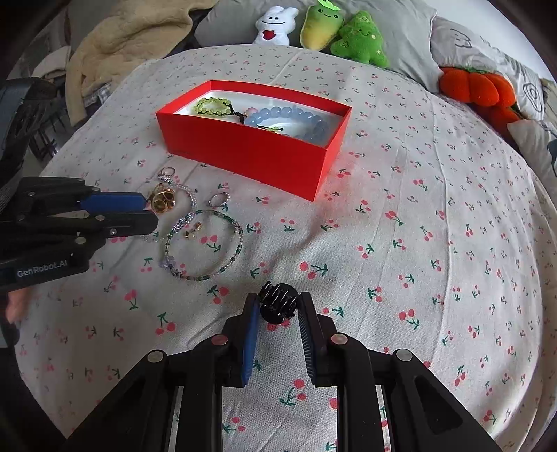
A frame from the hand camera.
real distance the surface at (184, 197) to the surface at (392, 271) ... 0.185 metres
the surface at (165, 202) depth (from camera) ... 0.164 metres
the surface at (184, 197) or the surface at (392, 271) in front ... The surface at (392, 271)
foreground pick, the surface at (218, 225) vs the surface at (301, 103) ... The surface at (218, 225)
